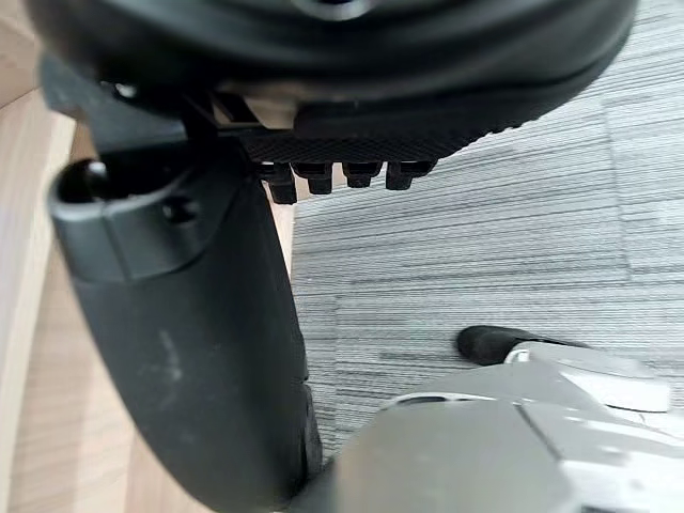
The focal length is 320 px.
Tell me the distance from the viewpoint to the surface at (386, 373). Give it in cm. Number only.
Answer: 58.6
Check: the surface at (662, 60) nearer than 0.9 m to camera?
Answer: yes
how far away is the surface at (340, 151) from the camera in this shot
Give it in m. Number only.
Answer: 0.078
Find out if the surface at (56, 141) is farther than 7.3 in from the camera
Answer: yes
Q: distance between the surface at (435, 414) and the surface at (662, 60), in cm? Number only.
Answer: 71.3
